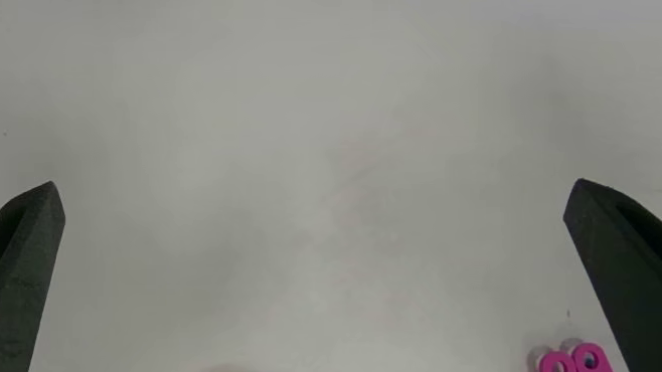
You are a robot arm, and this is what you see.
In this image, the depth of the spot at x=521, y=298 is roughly 36 centimetres.
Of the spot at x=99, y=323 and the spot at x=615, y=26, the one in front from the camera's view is the spot at x=99, y=323.
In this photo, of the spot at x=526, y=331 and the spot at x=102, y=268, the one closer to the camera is the spot at x=102, y=268.
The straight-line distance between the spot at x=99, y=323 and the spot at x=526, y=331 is 23 centimetres.
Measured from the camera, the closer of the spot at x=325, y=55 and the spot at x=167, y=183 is the spot at x=167, y=183.
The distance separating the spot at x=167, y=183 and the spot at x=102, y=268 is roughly 6 centimetres.
